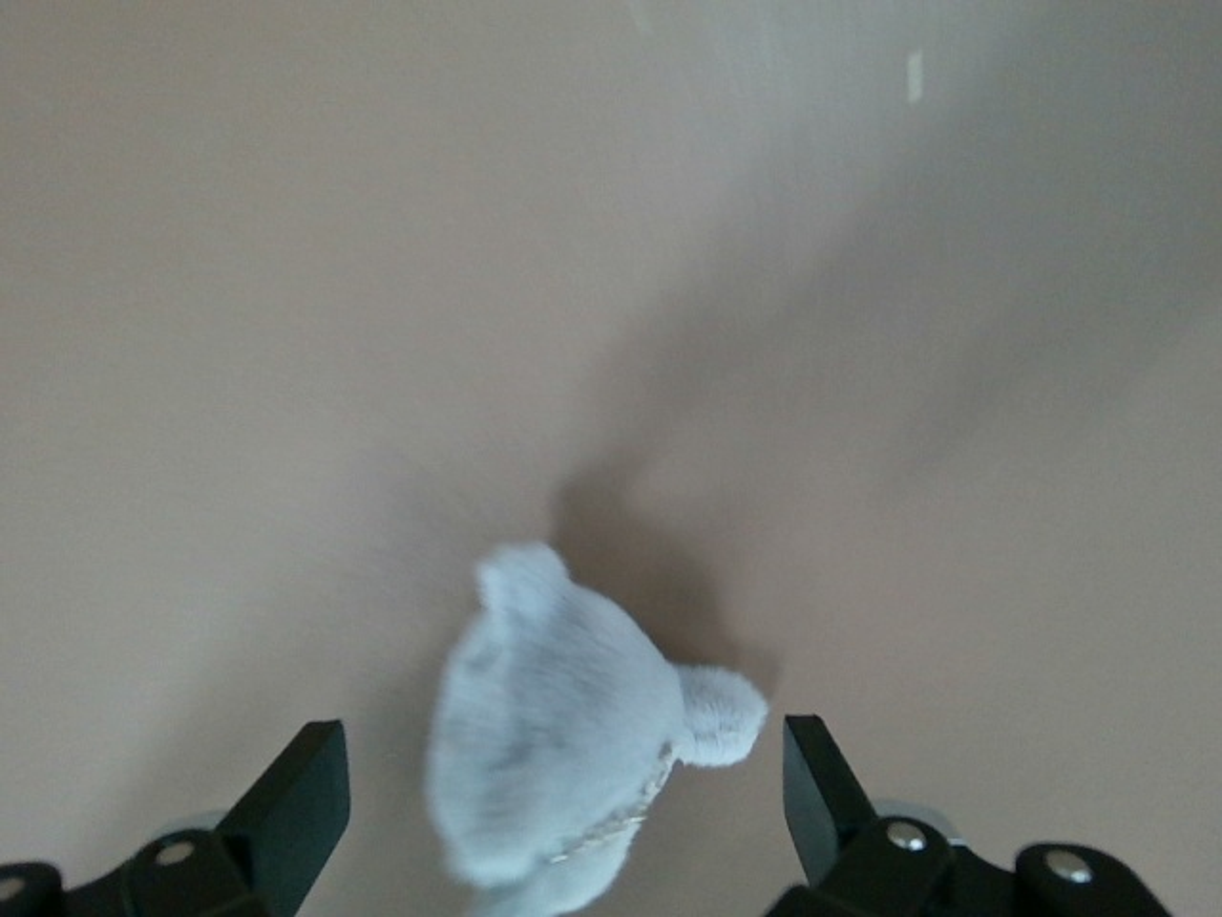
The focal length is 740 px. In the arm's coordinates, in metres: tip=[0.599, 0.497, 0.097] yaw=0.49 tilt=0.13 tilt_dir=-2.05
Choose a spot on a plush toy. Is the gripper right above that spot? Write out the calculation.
Plush toy: pixel (566, 721)
Going straight down, the gripper lands at: (591, 644)
Offset right in the image ≈ -0.006 m
Offset up in the image ≈ -0.017 m
Image right, in the arm's axes = (cos(yaw), sin(yaw)) = (cos(0.49), sin(0.49)) = (0.882, 0.471)
Image up, in the arm's axes = (-sin(yaw), cos(yaw)) = (-0.471, 0.882)
Move = offset right · image right + offset up · image up = -0.006 · (0.882, 0.471) + (-0.017) · (-0.471, 0.882) = (0.003, -0.018) m
Target = tip + move = (0.599, 0.497) + (0.003, -0.018) = (0.602, 0.479) m
Length of the move = √(0.003² + (-0.018)²) = 0.018 m
Lined up (within 0.02 m)? 0.018 < 0.02, so yes
